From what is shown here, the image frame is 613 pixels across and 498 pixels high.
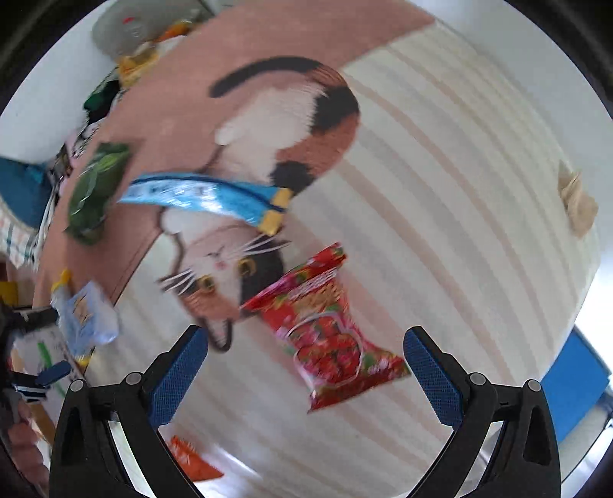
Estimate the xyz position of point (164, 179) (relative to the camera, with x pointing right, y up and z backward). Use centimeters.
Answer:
(-13.1, 7.6, -18.5)

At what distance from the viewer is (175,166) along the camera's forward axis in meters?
0.20

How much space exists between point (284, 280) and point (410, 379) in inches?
5.90

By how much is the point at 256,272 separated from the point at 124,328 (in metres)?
0.19

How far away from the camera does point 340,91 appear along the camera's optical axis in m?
0.19

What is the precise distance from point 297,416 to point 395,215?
211 mm

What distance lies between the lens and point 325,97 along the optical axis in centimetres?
19.0

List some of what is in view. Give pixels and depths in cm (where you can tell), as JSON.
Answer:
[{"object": "cat-print tablecloth", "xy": [440, 191], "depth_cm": 18.2}, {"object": "red snack bag", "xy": [329, 329], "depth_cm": 17.0}, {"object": "blue wrapper", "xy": [207, 195], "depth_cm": 18.1}, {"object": "green bag", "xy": [95, 191]}]

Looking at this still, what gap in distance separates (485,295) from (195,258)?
0.923 ft

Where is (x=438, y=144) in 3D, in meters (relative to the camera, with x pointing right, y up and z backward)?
(0.129, 0.110, -0.181)

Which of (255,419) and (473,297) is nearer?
(473,297)

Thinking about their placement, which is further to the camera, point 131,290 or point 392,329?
point 131,290

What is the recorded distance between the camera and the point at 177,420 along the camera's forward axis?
0.21 meters

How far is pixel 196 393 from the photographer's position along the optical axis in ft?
0.68

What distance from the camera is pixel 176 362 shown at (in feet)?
0.25

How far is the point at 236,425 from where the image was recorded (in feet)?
0.67

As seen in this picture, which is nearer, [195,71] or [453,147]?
[453,147]

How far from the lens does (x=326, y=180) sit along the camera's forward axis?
0.628ft
